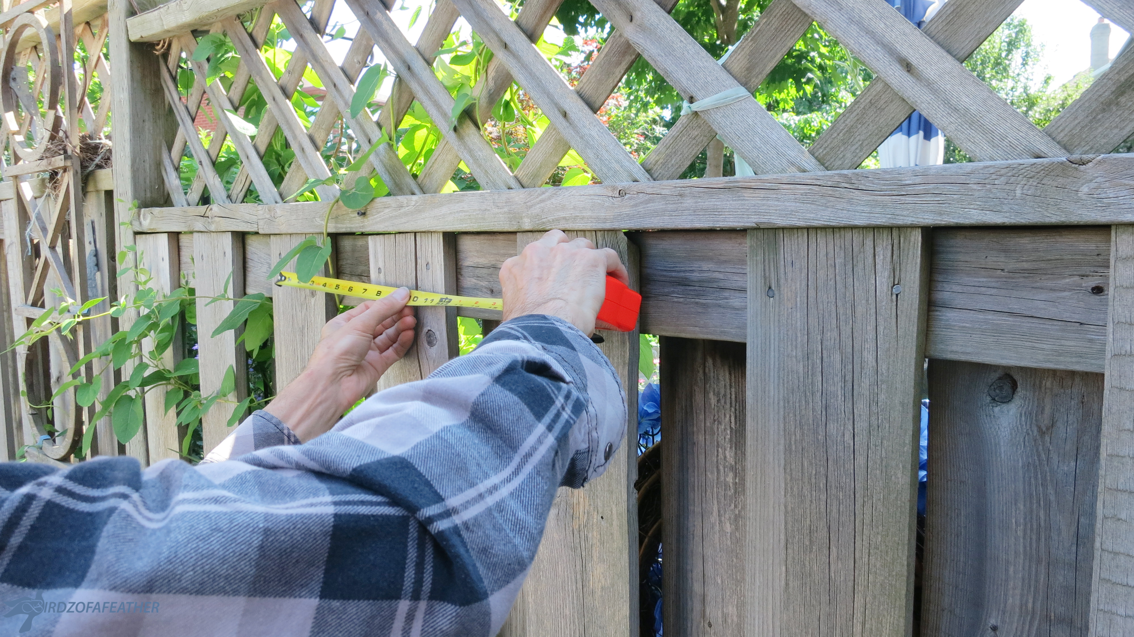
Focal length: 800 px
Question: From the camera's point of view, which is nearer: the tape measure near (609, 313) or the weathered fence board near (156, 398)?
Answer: The tape measure

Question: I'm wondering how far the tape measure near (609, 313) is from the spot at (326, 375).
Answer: Approx. 451 mm

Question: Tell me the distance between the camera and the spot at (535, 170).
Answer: Approx. 1120 mm

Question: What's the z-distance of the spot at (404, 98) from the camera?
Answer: Approx. 1251 mm

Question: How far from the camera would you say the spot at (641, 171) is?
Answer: Approx. 1012 mm

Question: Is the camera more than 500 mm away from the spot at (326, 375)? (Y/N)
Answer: Y

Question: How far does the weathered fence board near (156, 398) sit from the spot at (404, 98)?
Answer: Approx. 995 mm

